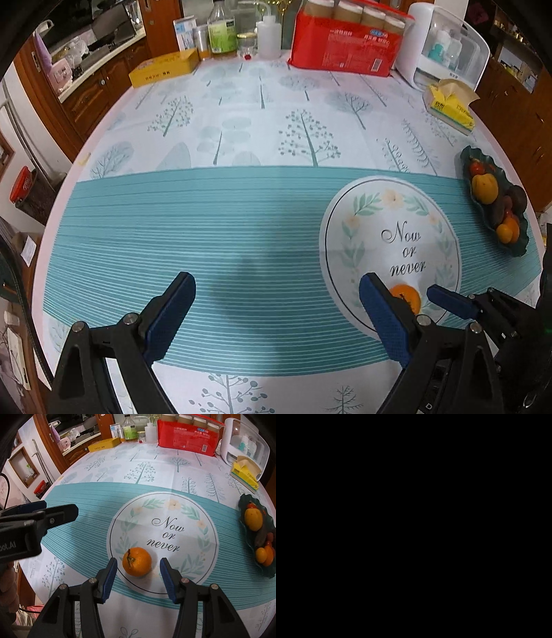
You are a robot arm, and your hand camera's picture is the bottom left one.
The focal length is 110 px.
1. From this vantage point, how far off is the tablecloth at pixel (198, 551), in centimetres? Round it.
Around 15 cm.
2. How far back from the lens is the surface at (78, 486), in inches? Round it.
11 in, roughly.
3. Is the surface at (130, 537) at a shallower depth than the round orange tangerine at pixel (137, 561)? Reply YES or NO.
NO
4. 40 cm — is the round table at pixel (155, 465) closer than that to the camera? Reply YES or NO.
YES
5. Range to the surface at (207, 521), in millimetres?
It's roughly 172 mm from the lens.
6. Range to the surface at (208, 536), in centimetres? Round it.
I'd estimate 16 cm.
